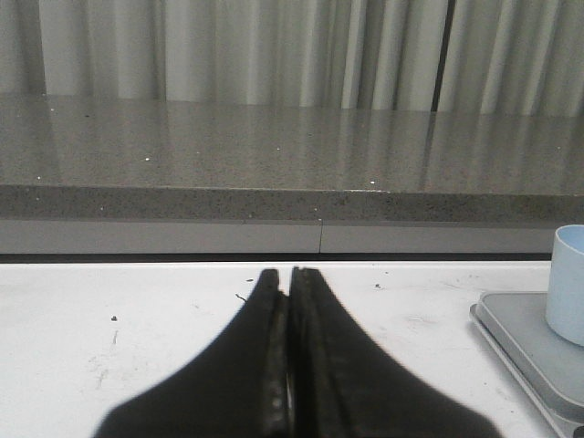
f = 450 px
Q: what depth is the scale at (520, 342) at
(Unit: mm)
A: 371 millimeters.
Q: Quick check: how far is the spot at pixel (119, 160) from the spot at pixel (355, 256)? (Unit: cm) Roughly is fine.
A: 34 centimeters.
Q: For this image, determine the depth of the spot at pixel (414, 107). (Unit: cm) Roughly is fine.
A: 111 centimeters.
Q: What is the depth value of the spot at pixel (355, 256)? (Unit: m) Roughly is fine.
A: 0.58 meters.
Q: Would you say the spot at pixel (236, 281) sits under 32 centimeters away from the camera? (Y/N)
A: N.
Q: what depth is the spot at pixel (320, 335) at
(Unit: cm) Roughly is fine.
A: 8 centimeters.
